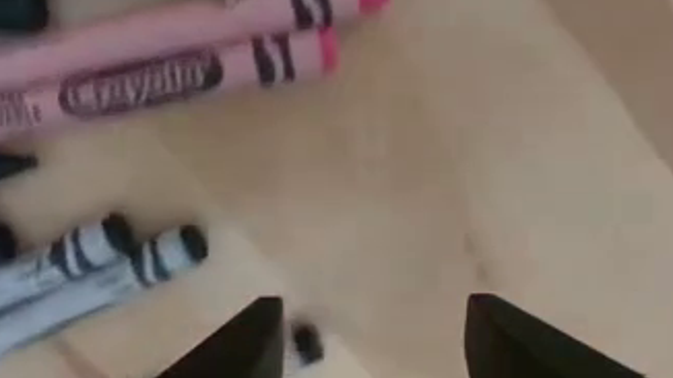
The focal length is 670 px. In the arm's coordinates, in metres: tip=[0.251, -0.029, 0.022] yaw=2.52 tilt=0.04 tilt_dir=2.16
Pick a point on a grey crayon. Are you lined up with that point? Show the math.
Grey crayon: pixel (174, 250)
Going straight down, the gripper lands at: (365, 236)
Error right in the image: about -0.038 m
Error up in the image: about 0.001 m
Image right, in the arm's axes = (cos(yaw), sin(yaw)) = (cos(2.52), sin(2.52)) = (-0.813, 0.582)
Image up, in the arm's axes = (-sin(yaw), cos(yaw)) = (-0.582, -0.813)
Move = error right * image right + error up * image up = -0.038 * (-0.813, 0.582) + 0.001 * (-0.582, -0.813) = (0.030, -0.023) m
Goal = tip + move = (0.251, -0.029) + (0.030, -0.023) = (0.281, -0.052) m
Length of the move = sqrt(0.030^2 + (-0.023)^2) = 0.038 m
Lined up (within 0.02 m)? 0.038 >= 0.02, so no
